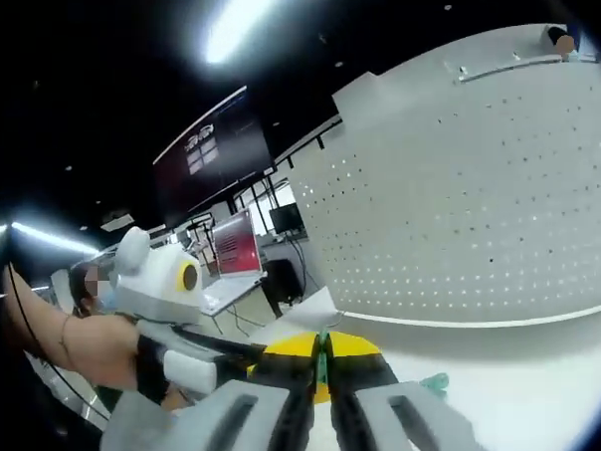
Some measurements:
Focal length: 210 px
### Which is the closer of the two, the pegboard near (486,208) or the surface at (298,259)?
the pegboard near (486,208)

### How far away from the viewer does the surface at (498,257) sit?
0.19 m

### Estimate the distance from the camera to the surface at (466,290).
0.24 m

